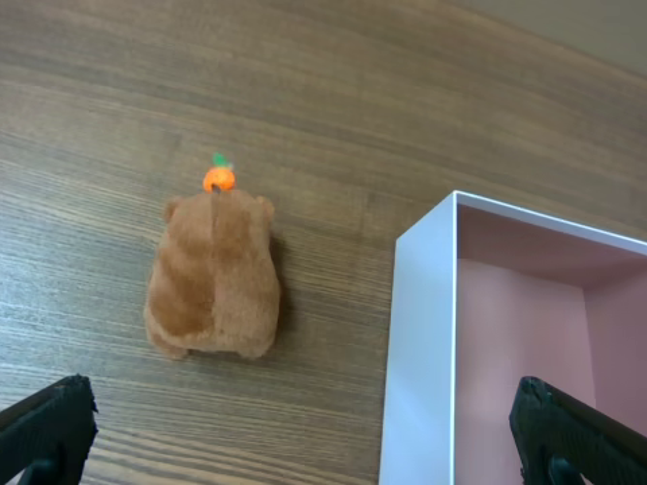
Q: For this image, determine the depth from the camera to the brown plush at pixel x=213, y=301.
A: 234 millimetres.
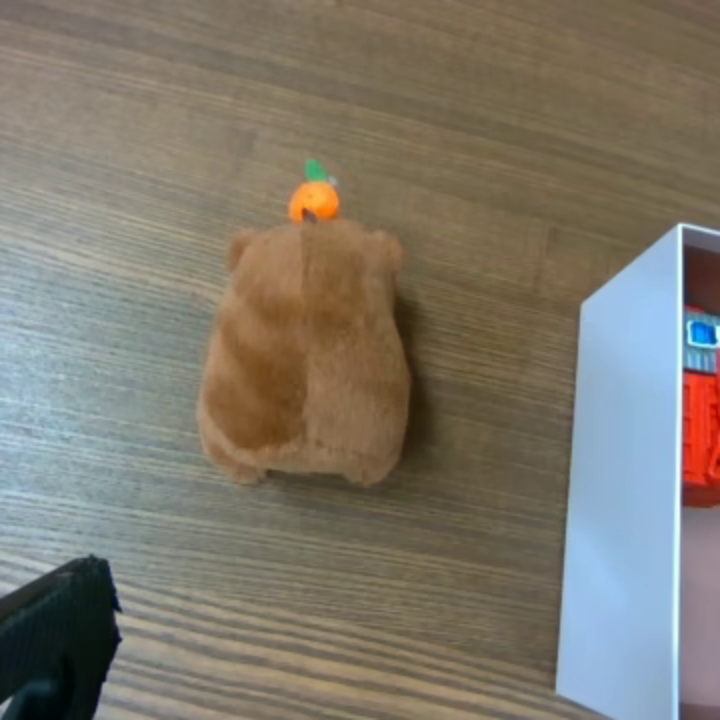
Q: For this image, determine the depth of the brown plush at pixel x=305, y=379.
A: 218 millimetres.
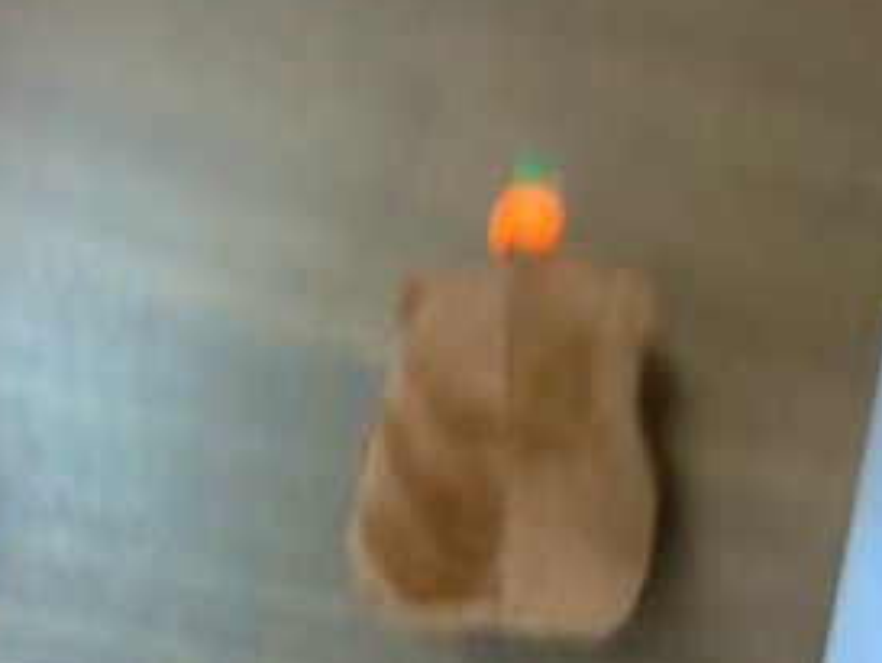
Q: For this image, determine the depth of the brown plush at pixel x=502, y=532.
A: 247 millimetres.
